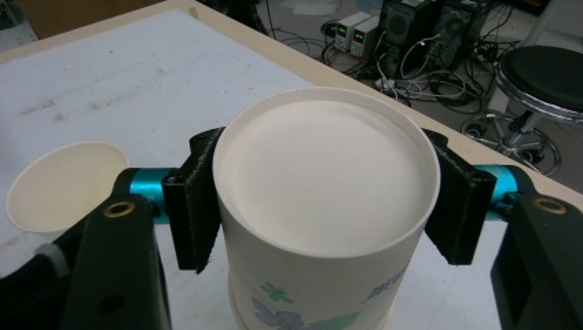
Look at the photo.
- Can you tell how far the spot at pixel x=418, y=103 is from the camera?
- approximately 144.5 cm
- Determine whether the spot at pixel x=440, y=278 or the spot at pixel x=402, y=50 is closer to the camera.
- the spot at pixel x=440, y=278
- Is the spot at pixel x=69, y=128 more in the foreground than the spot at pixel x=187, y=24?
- yes
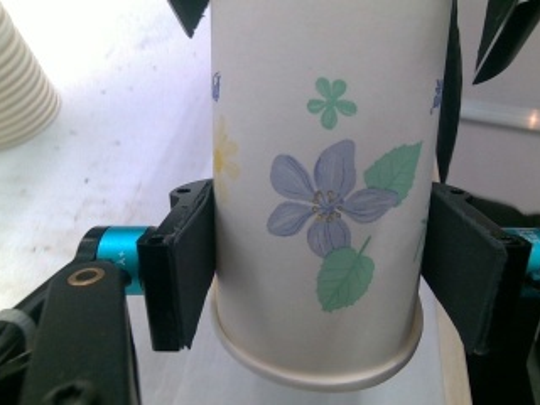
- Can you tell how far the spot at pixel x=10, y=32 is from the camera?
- approximately 21.5 cm
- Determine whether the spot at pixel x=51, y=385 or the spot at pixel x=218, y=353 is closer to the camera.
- the spot at pixel x=51, y=385
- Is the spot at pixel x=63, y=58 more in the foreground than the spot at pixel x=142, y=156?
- no
